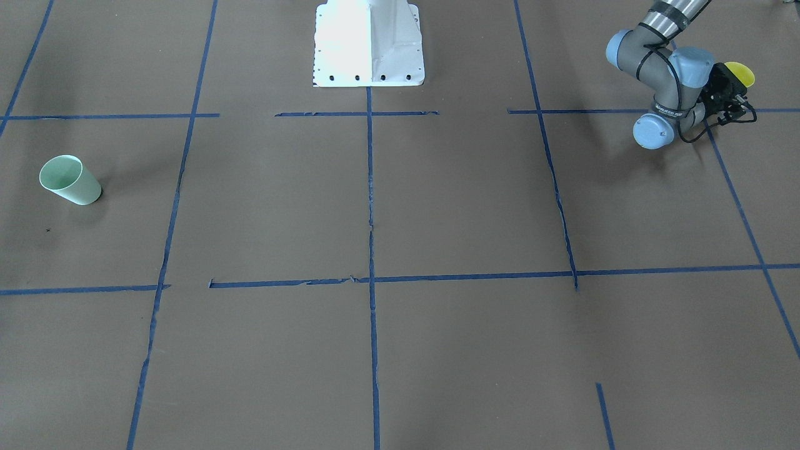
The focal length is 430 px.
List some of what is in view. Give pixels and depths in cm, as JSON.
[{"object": "white pedestal column", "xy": [359, 44], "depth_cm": 100.1}, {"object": "green cup", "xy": [66, 175], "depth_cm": 85.2}]
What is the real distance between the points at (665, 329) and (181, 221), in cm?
96.5
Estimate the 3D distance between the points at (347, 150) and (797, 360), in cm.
96.9
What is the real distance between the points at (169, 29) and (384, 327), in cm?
91.4
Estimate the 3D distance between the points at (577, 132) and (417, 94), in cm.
38.4
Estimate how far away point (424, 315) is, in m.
0.81
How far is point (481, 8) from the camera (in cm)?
115.3
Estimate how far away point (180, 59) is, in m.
1.04
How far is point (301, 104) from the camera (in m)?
1.00
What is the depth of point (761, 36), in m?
1.16
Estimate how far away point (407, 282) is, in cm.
83.7
